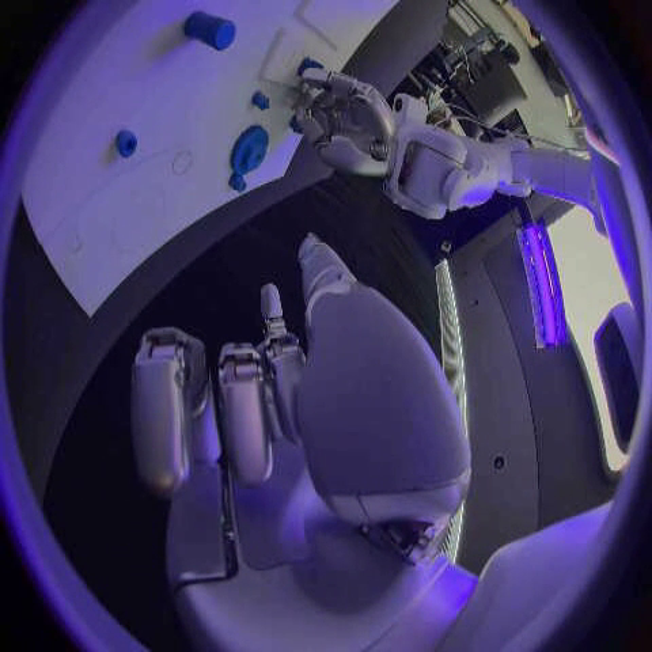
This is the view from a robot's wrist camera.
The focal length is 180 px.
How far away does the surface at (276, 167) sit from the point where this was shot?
Close to 294 mm.
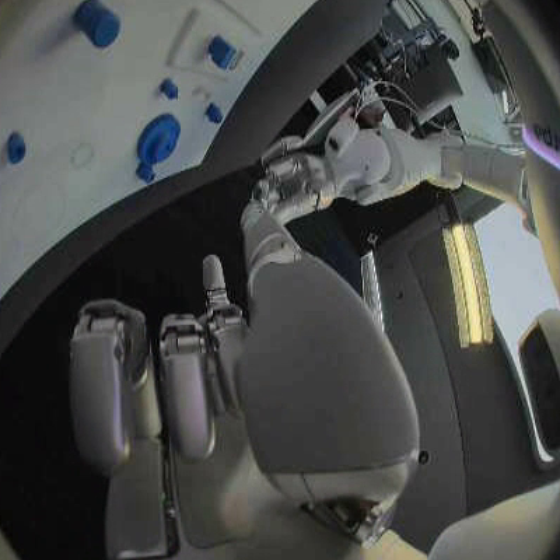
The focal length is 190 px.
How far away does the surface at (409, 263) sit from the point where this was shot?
Close to 2081 mm.
